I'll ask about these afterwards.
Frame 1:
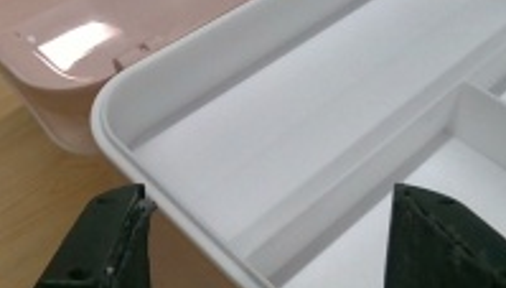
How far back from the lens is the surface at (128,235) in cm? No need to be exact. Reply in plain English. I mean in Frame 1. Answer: Roughly 8 centimetres from the viewpoint.
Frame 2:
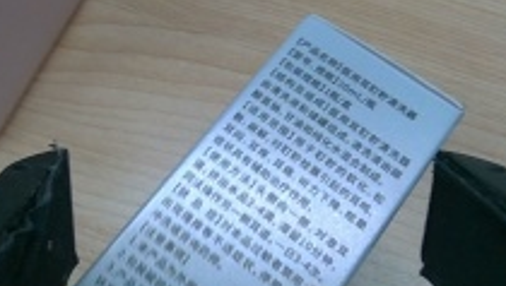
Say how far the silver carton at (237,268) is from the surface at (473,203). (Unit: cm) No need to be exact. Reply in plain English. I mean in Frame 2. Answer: Estimated: 4 centimetres.
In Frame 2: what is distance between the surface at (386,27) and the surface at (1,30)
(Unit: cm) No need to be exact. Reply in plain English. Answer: Best guess: 14 centimetres.
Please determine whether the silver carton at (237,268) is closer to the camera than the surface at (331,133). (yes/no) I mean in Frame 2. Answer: Yes.
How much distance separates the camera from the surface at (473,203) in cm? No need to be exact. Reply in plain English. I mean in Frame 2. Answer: About 8 centimetres from the camera.
